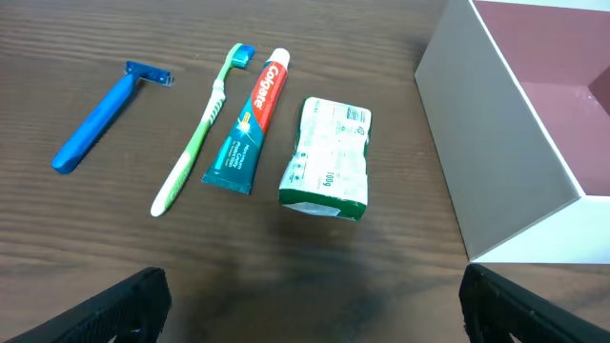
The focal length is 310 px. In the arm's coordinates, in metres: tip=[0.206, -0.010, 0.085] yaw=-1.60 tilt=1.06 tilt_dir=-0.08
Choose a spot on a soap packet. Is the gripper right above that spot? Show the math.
Soap packet: pixel (326, 157)
Spot straight below the gripper: (288, 326)
Gap right in the image: about 0.020 m
Gap up in the image: about 0.099 m
Image right, in the arm's axes = (cos(yaw), sin(yaw)) = (cos(-1.60), sin(-1.60)) = (-0.029, -1.000)
Image up, in the arm's axes = (-sin(yaw), cos(yaw)) = (1.000, -0.029)
Move = gap right * image right + gap up * image up = 0.020 * (-0.029, -1.000) + 0.099 * (1.000, -0.029) = (0.098, -0.023) m
Target = tip + move = (0.206, -0.010) + (0.098, -0.023) = (0.304, -0.033) m
Length of the move = sqrt(0.098^2 + (-0.023)^2) = 0.101 m
Lined up (within 0.02 m)? 0.101 >= 0.02, so no
